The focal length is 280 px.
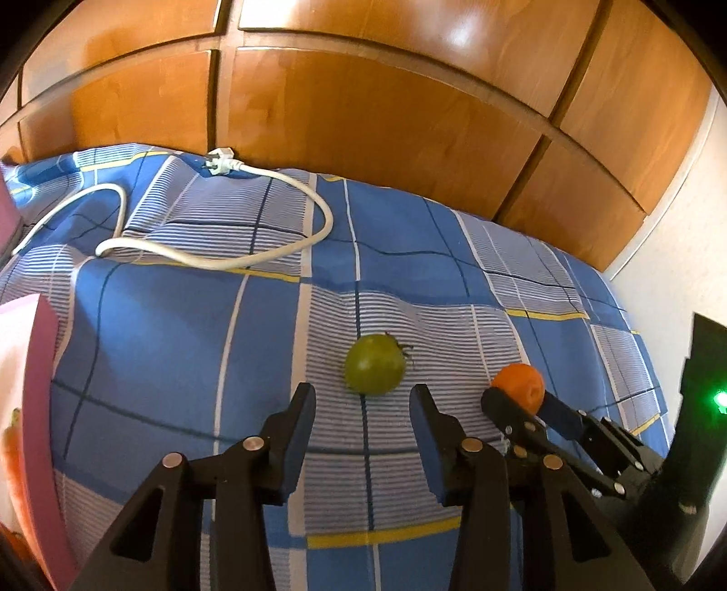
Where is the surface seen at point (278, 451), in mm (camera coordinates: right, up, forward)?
(-25, -41, 75)

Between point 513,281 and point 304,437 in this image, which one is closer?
point 304,437

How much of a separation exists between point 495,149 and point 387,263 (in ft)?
0.726

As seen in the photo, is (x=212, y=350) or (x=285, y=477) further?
(x=212, y=350)

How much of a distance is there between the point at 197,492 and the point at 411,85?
339 mm

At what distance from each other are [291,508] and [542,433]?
127 mm

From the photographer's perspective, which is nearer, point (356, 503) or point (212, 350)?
point (356, 503)

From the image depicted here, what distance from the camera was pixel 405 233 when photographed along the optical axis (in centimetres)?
24.2

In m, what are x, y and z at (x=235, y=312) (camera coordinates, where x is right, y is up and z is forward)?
(-0.074, 0.002, 0.153)

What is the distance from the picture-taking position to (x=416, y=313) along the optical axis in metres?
0.194

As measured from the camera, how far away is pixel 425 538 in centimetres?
10.9

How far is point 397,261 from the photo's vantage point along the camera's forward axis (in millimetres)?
219

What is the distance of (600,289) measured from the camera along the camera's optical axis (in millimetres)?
338

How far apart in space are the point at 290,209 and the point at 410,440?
19.6cm

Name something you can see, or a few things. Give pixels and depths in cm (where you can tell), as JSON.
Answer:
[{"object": "wooden wardrobe", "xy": [364, 117], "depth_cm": 23.8}, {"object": "carrot", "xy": [11, 459]}, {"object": "pink box", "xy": [42, 410]}]

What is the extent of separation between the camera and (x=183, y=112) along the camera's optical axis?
19.5 centimetres

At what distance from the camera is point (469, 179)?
303 mm

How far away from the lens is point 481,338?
0.640 ft
